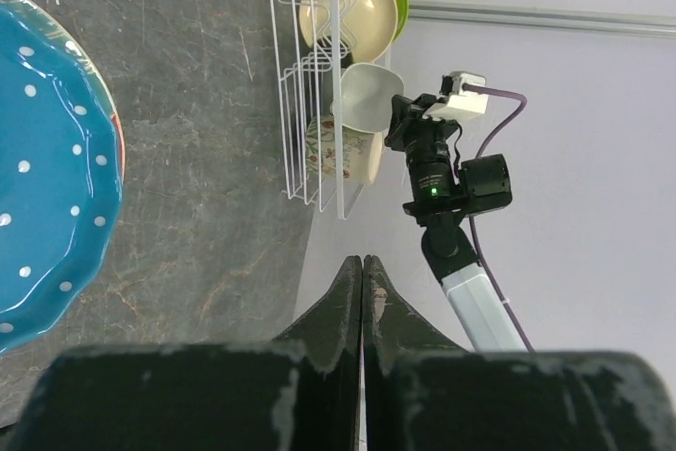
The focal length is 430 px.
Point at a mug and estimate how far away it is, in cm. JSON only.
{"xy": [362, 143], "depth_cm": 67.3}
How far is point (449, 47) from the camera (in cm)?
92.7
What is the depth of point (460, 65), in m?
0.916
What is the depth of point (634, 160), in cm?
81.3
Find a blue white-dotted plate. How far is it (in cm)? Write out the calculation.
Pixel: (29, 185)
Edges: (28, 339), (29, 25)
Size in the image = sqrt((29 - 28)**2 + (339 - 25)**2) = 314 px
Physical size ~ 18.9 cm
Depth = focal length * physical size / size in the image = 430 * 18.9 / 314 = 25.9 cm
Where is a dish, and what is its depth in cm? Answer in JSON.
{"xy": [371, 18], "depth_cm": 67.5}
